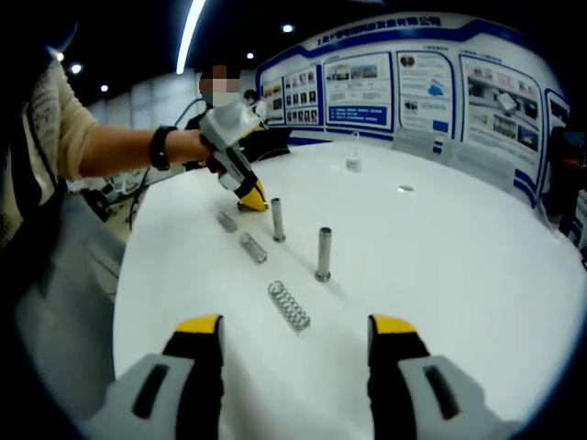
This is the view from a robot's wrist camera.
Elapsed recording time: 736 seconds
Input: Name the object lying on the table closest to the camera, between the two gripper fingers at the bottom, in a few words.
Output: A metal coil spring
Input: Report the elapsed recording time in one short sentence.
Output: The elapsed recording time is 736 seconds.
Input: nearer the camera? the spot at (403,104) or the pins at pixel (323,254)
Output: the pins at pixel (323,254)
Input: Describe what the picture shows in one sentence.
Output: A person holds a gripper with yellow tips over a white table with metal springs and upright metal pins, with blue and white display boards on the wall behind.
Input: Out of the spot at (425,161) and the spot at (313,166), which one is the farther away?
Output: the spot at (425,161)
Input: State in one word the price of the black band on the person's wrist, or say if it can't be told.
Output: Unknown
